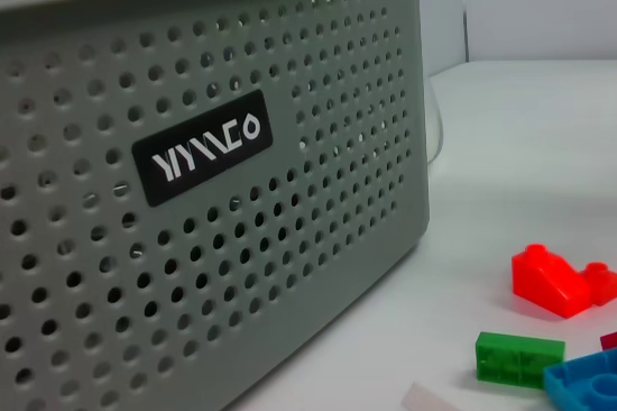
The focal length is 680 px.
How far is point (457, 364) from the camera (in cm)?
27.3
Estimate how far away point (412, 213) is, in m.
0.35
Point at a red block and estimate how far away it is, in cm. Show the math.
Pixel: (544, 280)
Opposite edges: (540, 306), (562, 258)
Size in pixels = sqrt((562 - 540)^2 + (306 - 258)^2) = 53 px
Physical size: about 2.3 cm
Distance = focal length * physical size / size in pixels = 680 * 2.3 / 53 = 29.5 cm
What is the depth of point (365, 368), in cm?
27.7
